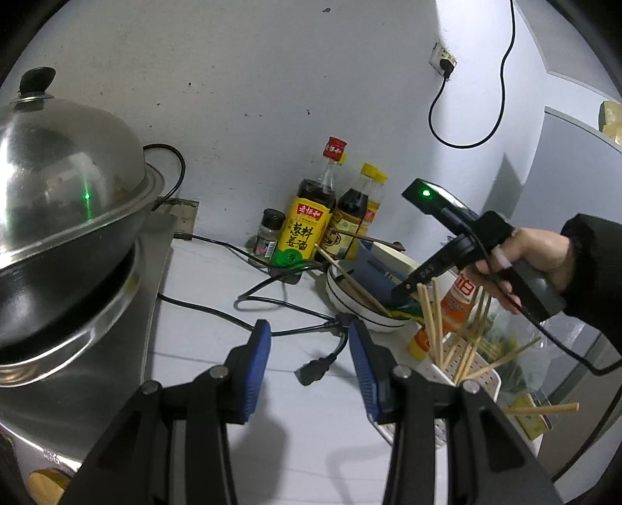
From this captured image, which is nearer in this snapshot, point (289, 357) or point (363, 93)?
point (289, 357)

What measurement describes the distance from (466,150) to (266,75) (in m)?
0.635

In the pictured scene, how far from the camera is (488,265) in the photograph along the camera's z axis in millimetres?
188

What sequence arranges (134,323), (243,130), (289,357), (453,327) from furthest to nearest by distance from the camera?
1. (243,130)
2. (453,327)
3. (289,357)
4. (134,323)

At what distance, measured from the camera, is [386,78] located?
0.382m

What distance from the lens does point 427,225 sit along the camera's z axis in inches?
27.17

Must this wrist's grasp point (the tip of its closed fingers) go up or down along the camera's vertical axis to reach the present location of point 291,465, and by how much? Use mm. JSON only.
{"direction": "down", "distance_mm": 152}

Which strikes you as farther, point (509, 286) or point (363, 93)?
point (363, 93)

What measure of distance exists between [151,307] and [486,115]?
0.985m

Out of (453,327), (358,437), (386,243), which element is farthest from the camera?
(386,243)

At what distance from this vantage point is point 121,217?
0.339 feet

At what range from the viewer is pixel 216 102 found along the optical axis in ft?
1.043

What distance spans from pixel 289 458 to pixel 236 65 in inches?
21.61

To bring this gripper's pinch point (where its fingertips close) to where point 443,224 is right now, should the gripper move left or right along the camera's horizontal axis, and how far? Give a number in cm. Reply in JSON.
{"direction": "right", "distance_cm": 13.5}

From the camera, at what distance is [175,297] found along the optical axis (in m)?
0.290

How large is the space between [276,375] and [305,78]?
0.483m

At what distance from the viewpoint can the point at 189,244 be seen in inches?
16.36

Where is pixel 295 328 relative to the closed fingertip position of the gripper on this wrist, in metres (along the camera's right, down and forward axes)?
(-0.018, 0.058, 0.204)

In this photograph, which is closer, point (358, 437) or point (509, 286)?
point (509, 286)

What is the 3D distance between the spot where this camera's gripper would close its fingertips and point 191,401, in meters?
0.080

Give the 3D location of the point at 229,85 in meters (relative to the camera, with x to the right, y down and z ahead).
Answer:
(-0.134, -0.308, 0.308)

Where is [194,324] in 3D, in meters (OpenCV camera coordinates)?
(-0.143, 0.075, 0.268)

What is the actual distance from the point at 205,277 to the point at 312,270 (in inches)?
9.07

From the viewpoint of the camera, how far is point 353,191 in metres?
0.456

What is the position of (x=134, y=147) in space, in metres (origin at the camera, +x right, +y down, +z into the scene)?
(-0.161, -0.109, 0.157)

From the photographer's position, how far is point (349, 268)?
17.87 inches

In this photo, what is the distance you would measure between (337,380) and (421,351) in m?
0.178
